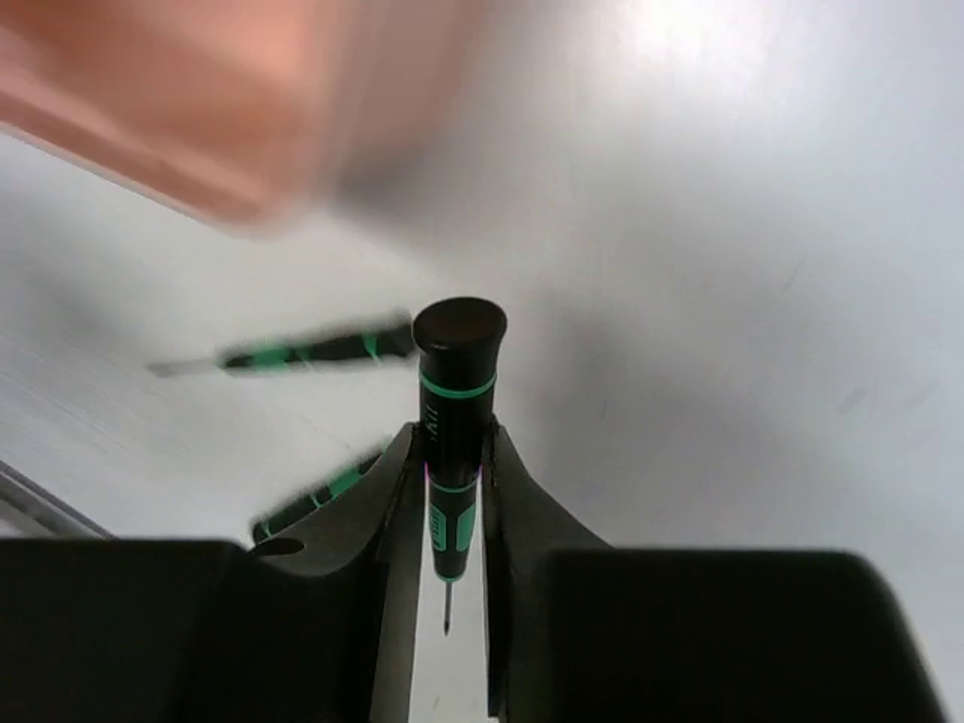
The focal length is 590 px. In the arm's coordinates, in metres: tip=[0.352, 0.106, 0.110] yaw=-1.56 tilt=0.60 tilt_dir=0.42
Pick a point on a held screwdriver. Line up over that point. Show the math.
Held screwdriver: pixel (457, 422)
Spot straight below the gripper: (528, 335)
Error right in the image ≈ 0.005 m, after correcting for the viewing angle (in raw pixels, the point is left of the landing spot)
Error up in the image ≈ 0.012 m, after correcting for the viewing angle (in raw pixels, the point is below the landing spot)
Image right, in the arm's axes = (cos(yaw), sin(yaw)) = (cos(-1.56), sin(-1.56)) = (0.011, -1.000)
Image up, in the arm's axes = (-sin(yaw), cos(yaw)) = (1.000, 0.011)
Move = error right × image right + error up × image up = 0.005 × (0.011, -1.000) + 0.012 × (1.000, 0.011) = (0.012, -0.005) m
New position = tip + move = (0.352, 0.106) + (0.012, -0.005) = (0.364, 0.101) m
Length of the move = √(0.012² + (-0.005)²) = 0.013 m
Lined up before the move (within 0.02 m)? 0.013 < 0.02, so yes
